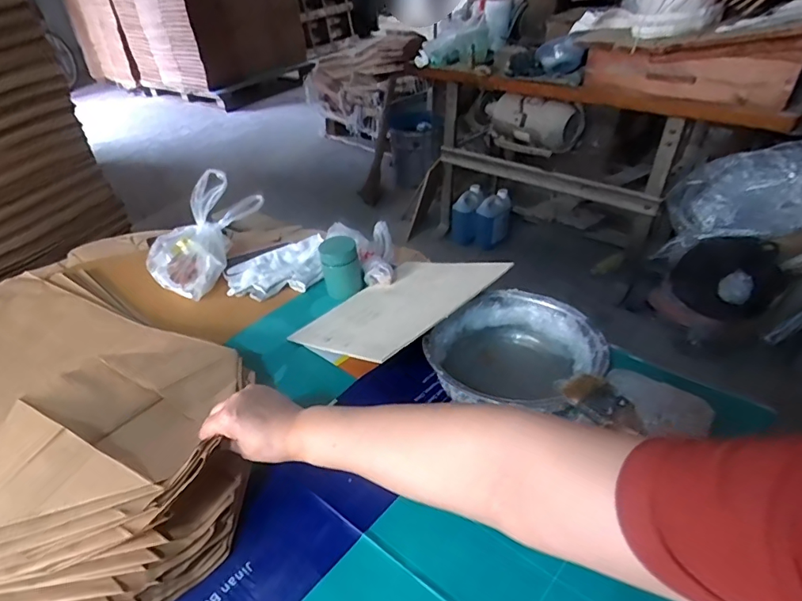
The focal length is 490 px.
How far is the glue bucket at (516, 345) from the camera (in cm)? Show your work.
Opposite edges: (422, 339), (609, 360)
Physical span ≈ 25.0 cm
Span in pixels = sqrt((609 - 422)^2 + (360 - 339)^2) = 188 px
Depth = focal length * physical span / span in pixels = 490 * 25.0 / 188 = 65.2 cm
